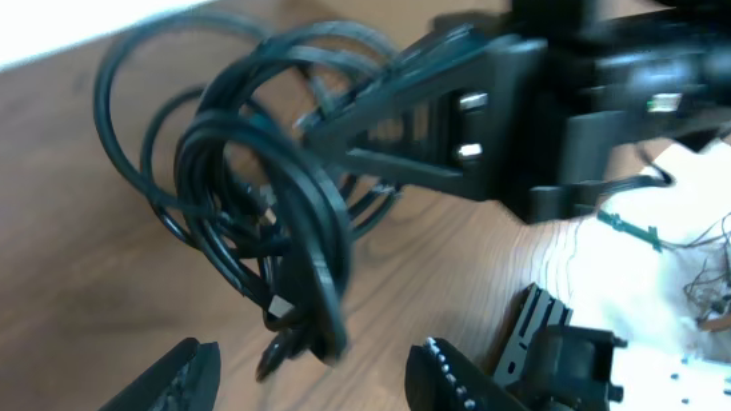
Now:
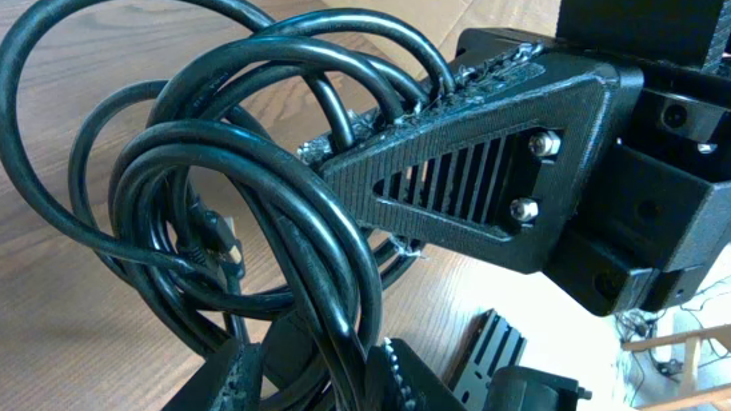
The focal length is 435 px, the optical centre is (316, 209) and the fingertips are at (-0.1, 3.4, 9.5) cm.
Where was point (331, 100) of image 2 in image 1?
[319, 85]
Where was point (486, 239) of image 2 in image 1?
[441, 176]
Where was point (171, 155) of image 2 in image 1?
[211, 135]
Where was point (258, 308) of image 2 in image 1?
[272, 247]
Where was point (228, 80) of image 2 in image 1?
[244, 80]
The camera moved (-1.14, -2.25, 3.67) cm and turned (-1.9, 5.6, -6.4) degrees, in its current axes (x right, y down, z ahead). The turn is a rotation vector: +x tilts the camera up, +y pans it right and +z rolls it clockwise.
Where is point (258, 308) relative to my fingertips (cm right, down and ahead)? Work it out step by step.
In image 1: (272, 247)
Lens distortion: small
With the camera's turn undone = (272, 247) rotated by (1.9, -5.6, 6.4) degrees = (225, 225)
Shift in y = 225 - 308 = -83 px
Pixels from centre = 225 - 209 = 16 px
Depth = (focal length × move down - pixels from centre × move ahead) / shift = (435 × (-2.25) - 16 × 3.67) / (-83) = (-978.75 - 58.72) / (-83) = -1037.47 / (-83) = 12.5 cm
Right of the camera = (x - centre x) × depth / focal length = (258 - 316) × 12.5 / 435 = -1.7 cm
Down from the camera = (y - centre y) × depth / focal length = (308 - 209) × 12.5 / 435 = 2.8 cm
From the fingertips = (right, down, depth) - fingertips = (-1.7, 2.8, 12.5) - (-0.1, 3.4, 9.5) = (-1.6, -0.6, 3.0) cm
Between the fingers? no
